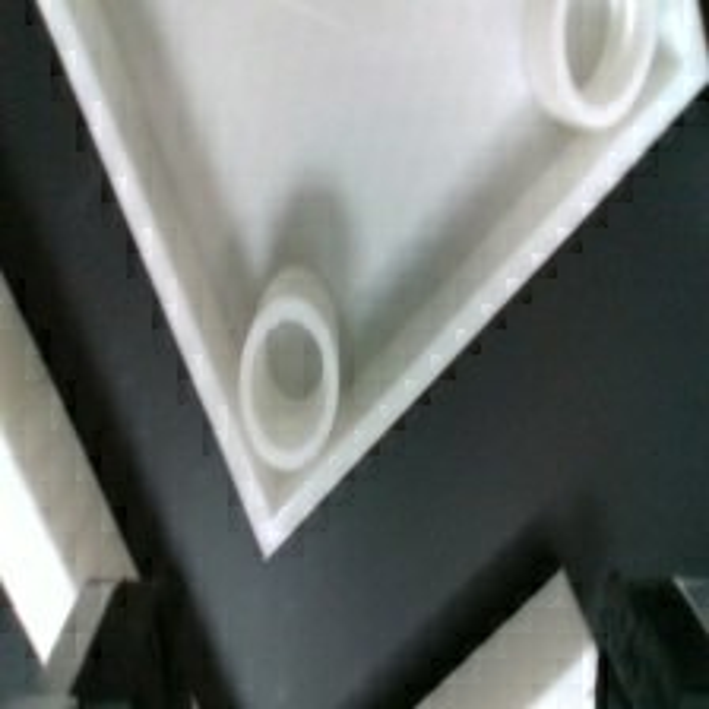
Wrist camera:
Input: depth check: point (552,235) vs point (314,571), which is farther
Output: point (314,571)
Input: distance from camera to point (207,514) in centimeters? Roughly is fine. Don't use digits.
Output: twenty centimetres
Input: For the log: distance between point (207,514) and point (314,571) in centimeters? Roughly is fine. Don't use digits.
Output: four centimetres
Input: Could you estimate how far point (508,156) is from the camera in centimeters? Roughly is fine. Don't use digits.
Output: eighteen centimetres
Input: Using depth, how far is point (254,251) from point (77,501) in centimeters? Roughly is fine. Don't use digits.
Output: eight centimetres
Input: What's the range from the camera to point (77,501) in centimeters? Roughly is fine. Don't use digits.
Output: nineteen centimetres
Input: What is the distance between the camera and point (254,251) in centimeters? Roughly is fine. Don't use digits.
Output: eighteen centimetres
